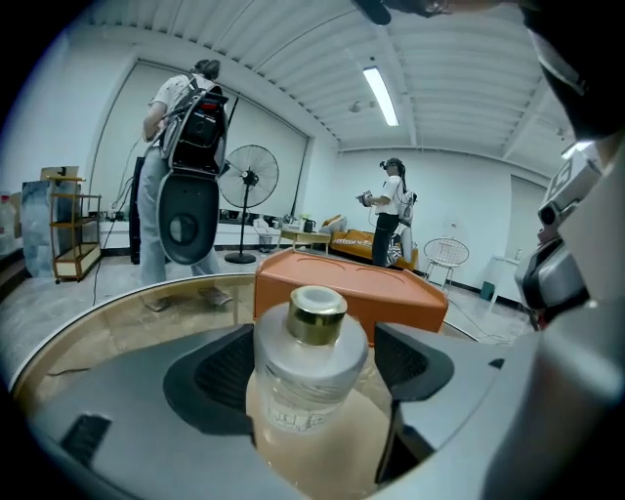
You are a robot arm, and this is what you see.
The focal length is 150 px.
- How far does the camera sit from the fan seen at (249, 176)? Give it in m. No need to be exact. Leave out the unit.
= 1.6
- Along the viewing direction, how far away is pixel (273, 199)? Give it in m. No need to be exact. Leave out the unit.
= 2.8
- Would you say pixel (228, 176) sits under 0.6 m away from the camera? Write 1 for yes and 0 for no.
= 0
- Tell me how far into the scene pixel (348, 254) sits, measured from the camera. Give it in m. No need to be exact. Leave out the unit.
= 3.2
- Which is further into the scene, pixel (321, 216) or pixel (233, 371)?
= pixel (321, 216)
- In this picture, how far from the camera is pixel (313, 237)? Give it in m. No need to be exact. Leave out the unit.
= 2.3
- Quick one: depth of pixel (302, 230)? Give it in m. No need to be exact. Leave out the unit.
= 2.3
